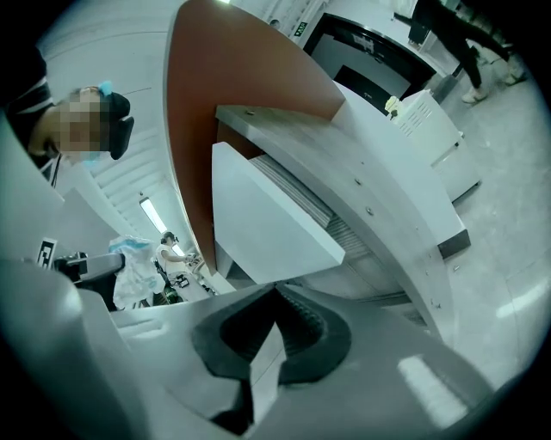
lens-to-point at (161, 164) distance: 1.76 m.
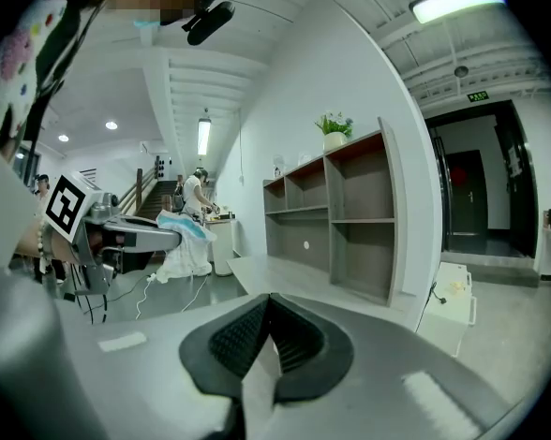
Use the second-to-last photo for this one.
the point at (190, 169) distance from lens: 0.12 m.
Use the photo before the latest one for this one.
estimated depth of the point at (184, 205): 0.15 m.
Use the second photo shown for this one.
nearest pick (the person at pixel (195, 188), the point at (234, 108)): The person at pixel (195, 188).
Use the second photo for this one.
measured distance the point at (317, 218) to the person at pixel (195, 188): 1.54 m.
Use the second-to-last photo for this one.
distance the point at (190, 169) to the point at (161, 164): 2.69 m.
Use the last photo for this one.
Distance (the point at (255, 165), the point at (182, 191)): 1.03 m.
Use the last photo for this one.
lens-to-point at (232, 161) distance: 2.44 m.
